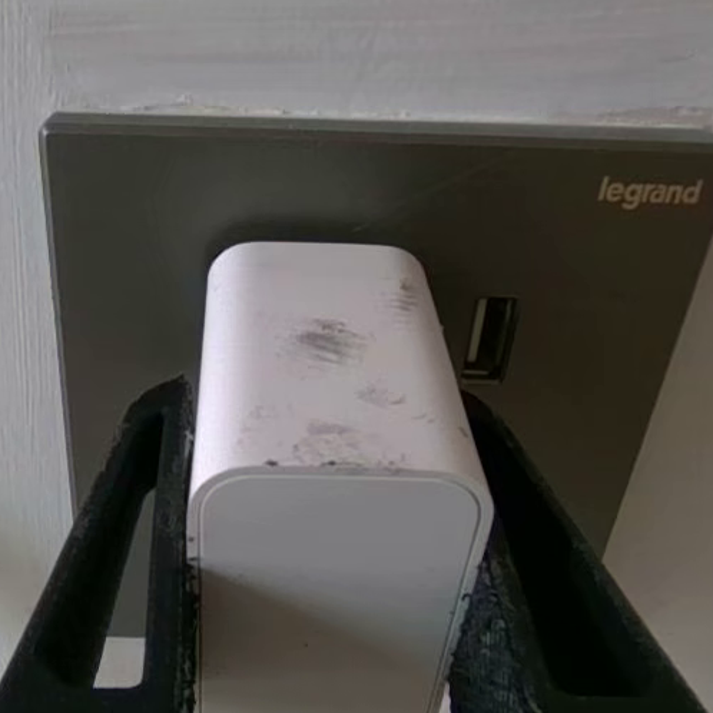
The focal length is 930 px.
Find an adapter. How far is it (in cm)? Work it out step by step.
Location: (334, 494)
Endpoints: (191, 514), (488, 531)
Apparent size = √((488 - 191)² + (531 - 514)²) = 297 px
Real size ≈ 3.0 cm
Distance from the camera = focal length · real size / apparent size = 930 · 3.0 / 297 = 9.4 cm
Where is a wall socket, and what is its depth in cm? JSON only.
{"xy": [600, 297], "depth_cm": 12.6}
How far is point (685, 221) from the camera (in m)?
0.120
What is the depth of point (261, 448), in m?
0.093
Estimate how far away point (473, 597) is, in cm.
9.9
